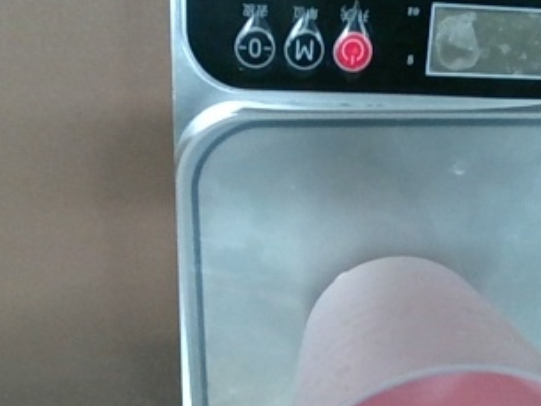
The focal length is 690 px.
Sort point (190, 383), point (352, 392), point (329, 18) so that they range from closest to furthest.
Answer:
1. point (352, 392)
2. point (329, 18)
3. point (190, 383)

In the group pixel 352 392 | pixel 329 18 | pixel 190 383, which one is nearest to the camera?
pixel 352 392

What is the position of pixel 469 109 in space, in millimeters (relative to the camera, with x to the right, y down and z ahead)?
(65, -31, 221)

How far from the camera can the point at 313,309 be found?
0.222 m

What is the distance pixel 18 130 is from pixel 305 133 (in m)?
0.095

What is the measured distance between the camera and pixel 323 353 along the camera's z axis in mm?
172

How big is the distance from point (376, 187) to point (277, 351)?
0.064 meters

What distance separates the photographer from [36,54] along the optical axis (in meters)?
0.222

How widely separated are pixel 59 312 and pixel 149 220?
0.048m

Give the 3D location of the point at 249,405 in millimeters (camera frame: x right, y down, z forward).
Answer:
(-7, 69, 233)

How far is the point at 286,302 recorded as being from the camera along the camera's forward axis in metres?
0.222

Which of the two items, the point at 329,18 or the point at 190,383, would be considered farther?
the point at 190,383

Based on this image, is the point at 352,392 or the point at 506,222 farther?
the point at 506,222

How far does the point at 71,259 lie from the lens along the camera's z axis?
247 mm

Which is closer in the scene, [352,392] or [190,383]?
[352,392]

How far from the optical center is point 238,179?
0.209 meters

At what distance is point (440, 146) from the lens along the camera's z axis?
213 millimetres

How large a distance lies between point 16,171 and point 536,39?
17.6 cm

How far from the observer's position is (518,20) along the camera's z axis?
0.214 metres

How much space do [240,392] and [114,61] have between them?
0.116 metres

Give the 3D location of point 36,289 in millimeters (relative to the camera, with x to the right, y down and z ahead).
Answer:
(-82, 31, 249)

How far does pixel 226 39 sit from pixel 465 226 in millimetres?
96

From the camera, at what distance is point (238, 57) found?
8.27 inches
